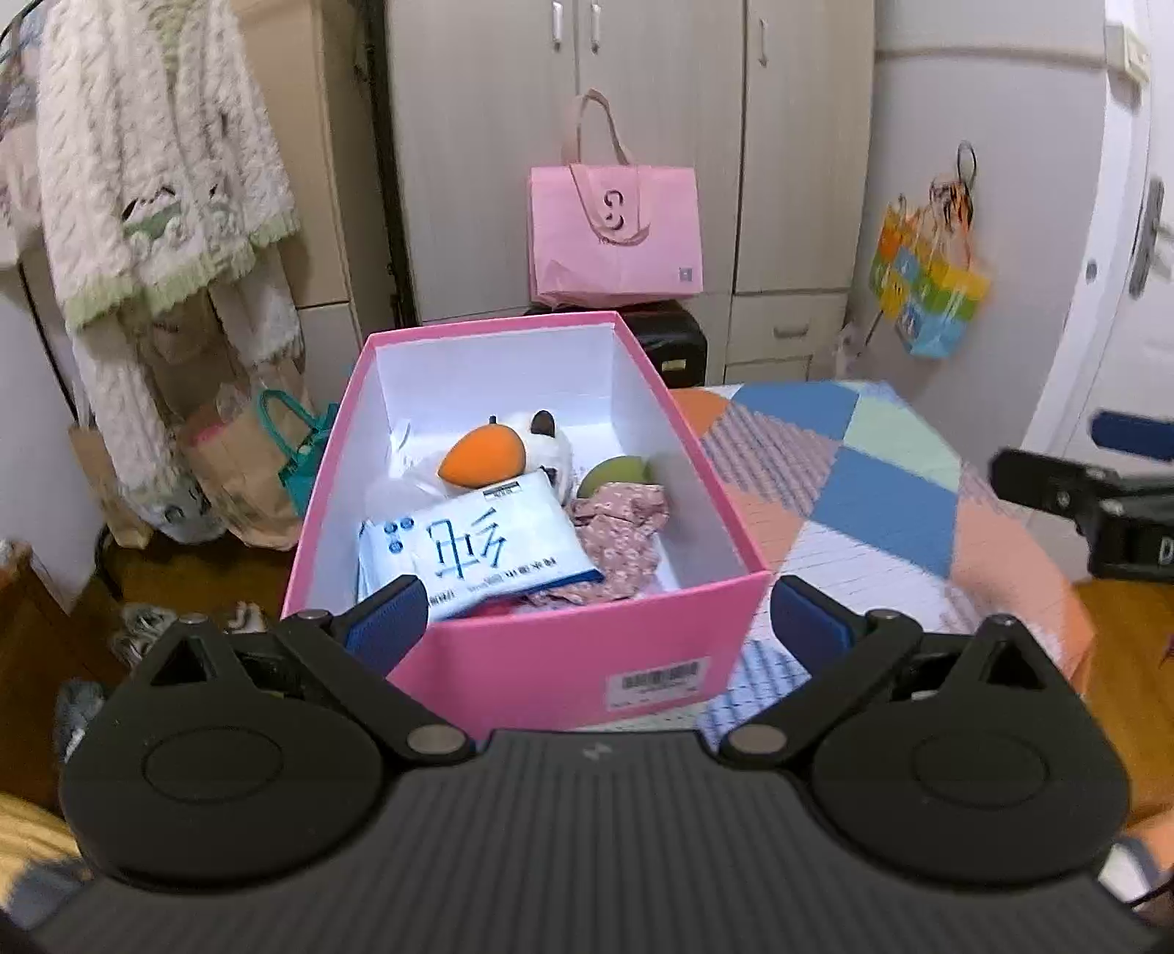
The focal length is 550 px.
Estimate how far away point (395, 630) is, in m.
0.119
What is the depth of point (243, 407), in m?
0.939
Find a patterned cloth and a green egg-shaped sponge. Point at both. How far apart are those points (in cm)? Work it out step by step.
Patterned cloth: at (853, 498), depth ≈ 41.0 cm
Green egg-shaped sponge: at (621, 468), depth ≈ 37.1 cm
Gap across the image ≈ 19.4 cm
Depth gap = 41.0 - 37.1 = 3.9 cm
Total distance = sqrt(gap across the image^2 + depth gap^2) = sqrt(19.4^2 + 3.9^2) = 19.8 cm
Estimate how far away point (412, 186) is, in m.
0.914
